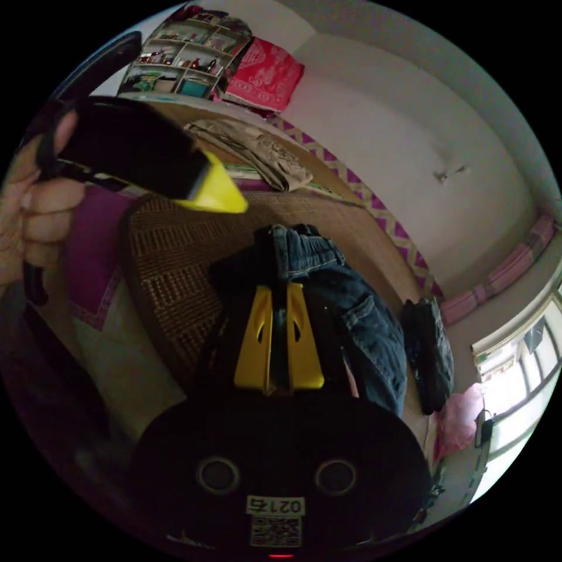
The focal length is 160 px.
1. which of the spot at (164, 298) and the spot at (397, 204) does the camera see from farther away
the spot at (397, 204)
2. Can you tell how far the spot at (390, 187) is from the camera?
5.5ft
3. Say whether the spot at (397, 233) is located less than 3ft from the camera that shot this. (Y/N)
N
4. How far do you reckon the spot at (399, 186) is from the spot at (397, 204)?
0.8ft
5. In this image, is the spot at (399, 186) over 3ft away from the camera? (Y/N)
Y
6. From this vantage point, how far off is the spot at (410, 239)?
5.7ft
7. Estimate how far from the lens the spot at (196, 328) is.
0.7ft
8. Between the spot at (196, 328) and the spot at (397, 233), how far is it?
8.0ft
